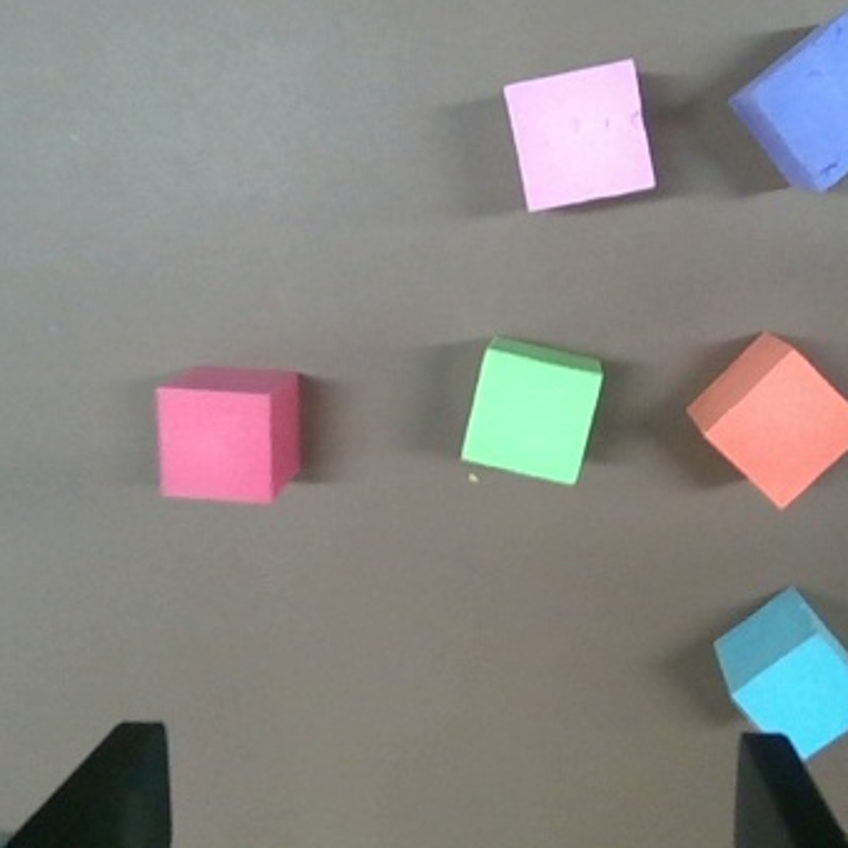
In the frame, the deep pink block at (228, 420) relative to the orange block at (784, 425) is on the left.
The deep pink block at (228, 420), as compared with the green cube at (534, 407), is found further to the left in the image.
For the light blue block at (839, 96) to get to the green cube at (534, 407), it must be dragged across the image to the left.
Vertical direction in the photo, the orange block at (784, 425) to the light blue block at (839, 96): up.
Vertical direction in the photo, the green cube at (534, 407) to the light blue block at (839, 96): up.
